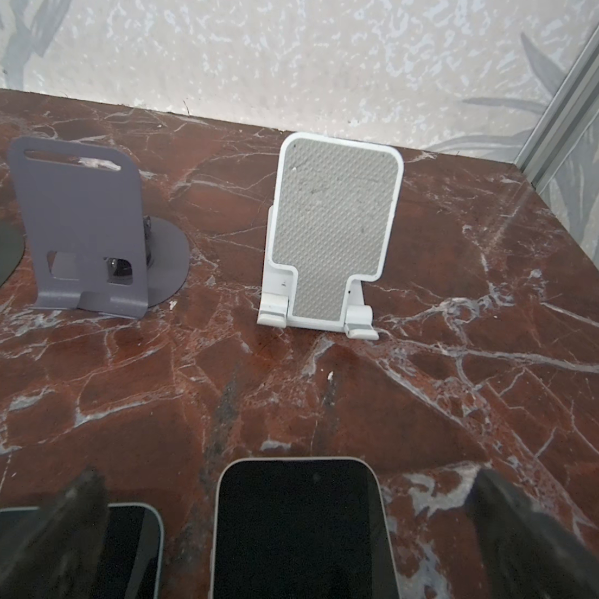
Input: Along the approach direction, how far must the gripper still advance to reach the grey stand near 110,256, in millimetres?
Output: Around 113 millimetres.
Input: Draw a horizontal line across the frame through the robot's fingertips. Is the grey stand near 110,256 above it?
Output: Yes.
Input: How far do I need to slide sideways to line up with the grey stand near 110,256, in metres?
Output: Left 0.087 metres.
